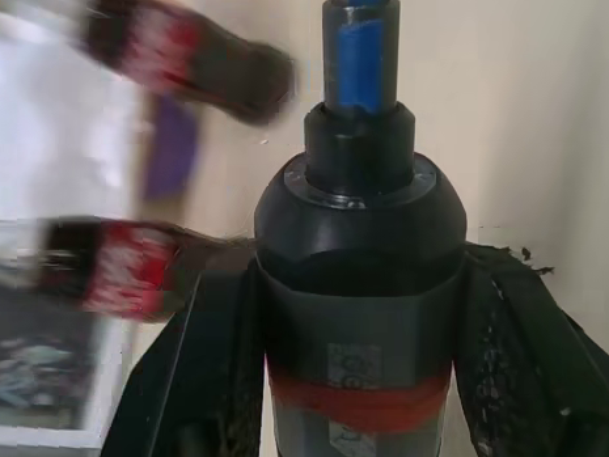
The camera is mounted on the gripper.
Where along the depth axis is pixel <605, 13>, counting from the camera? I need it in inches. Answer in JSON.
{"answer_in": 7.1}
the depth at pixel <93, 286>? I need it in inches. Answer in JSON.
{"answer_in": 10.0}
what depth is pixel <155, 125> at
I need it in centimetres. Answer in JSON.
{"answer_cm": 39.5}
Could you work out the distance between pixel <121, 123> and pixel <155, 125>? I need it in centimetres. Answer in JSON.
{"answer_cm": 2.5}
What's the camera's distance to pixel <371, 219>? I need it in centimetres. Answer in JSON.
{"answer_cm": 7.2}
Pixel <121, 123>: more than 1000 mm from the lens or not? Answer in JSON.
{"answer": false}
